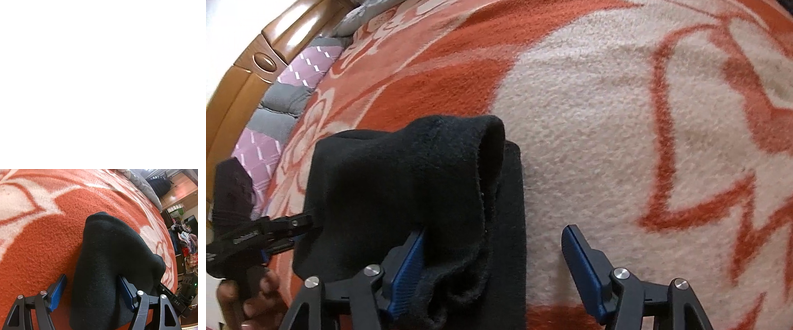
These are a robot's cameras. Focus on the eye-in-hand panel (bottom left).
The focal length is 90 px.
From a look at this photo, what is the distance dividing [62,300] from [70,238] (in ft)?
0.338

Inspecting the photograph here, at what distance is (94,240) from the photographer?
10.6 cm

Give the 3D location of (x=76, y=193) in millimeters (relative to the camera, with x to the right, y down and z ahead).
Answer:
(-55, -146, 187)

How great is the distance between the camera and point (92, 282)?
0.091 m

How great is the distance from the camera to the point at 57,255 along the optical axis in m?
0.121

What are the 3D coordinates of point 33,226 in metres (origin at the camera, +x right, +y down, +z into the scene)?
(-0.108, -0.041, 0.112)

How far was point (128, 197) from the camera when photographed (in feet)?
1.153

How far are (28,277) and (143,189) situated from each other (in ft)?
3.820

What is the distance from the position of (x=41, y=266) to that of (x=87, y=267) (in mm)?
69

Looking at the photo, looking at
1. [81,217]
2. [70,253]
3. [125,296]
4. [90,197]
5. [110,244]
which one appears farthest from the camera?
[90,197]

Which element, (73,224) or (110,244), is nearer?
(110,244)

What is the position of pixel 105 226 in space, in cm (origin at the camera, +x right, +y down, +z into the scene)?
(0.9, -3.0, 11.1)

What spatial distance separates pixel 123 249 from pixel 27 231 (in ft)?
0.491

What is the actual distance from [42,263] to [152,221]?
1.953 feet

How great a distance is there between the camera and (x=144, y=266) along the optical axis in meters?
0.125

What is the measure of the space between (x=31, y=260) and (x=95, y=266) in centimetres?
9.2

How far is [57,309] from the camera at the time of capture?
94mm

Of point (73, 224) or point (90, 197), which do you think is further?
point (90, 197)

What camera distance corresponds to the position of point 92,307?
0.080 m

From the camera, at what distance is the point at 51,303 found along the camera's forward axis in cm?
5.8

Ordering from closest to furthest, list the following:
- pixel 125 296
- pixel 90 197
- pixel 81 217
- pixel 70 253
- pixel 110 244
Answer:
pixel 125 296
pixel 110 244
pixel 70 253
pixel 81 217
pixel 90 197

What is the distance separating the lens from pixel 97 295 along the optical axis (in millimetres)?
86

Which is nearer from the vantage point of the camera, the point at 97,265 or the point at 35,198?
the point at 97,265
